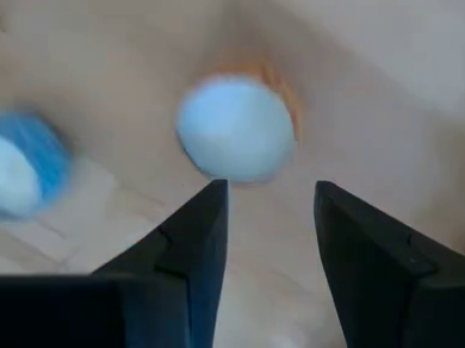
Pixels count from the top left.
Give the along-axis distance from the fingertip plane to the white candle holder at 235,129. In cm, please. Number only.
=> 7.7
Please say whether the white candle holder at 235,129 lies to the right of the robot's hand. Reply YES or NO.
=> NO
